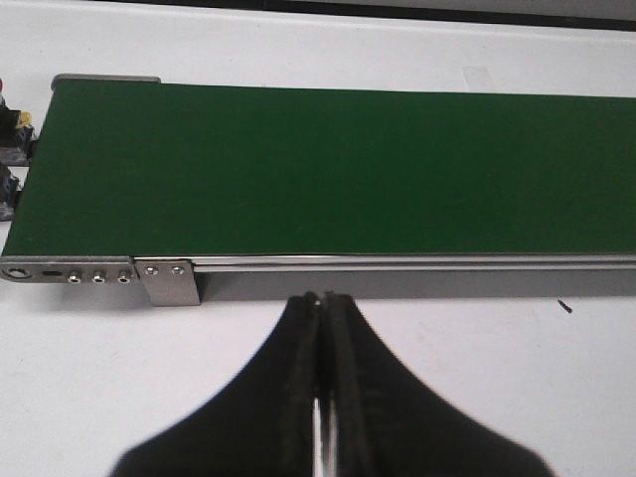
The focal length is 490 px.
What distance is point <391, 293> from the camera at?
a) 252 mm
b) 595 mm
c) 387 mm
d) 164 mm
c) 387 mm
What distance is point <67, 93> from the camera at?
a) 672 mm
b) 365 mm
b) 365 mm
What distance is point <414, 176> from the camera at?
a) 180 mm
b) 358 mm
b) 358 mm
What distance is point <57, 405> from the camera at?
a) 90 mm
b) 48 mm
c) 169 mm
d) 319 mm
d) 319 mm
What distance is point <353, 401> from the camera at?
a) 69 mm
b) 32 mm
a) 69 mm
